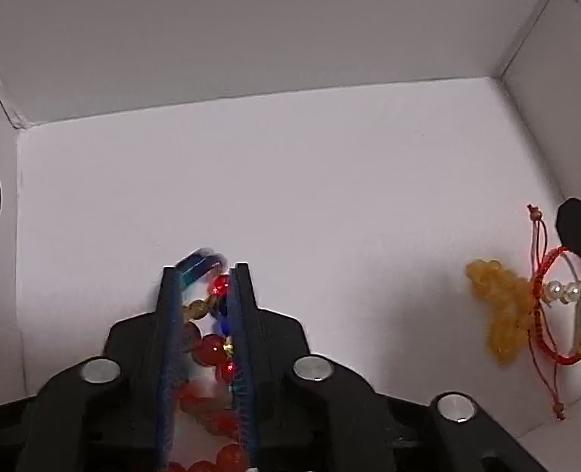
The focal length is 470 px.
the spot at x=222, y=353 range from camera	181 mm
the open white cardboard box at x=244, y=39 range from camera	213 mm
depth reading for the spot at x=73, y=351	186 mm
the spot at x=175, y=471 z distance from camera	174 mm
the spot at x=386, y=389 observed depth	207 mm
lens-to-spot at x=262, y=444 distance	69 mm
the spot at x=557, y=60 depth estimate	250 mm
